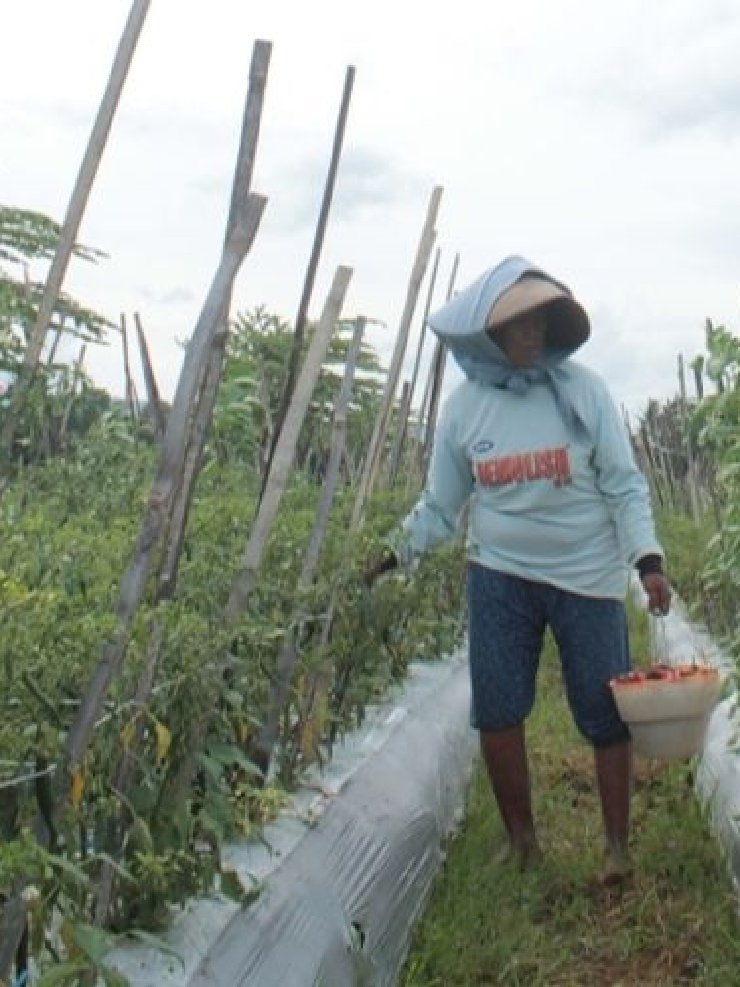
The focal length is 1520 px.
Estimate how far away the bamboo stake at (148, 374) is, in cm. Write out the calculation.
Edges: (139, 313), (162, 434)
Actual span ≈ 31.9 cm
Apparent span = √((162 - 139)² + (434 - 313)²) = 123 px
Depth = focal length · actual span / apparent span = 1520 · 31.9 / 123 = 394.2 cm
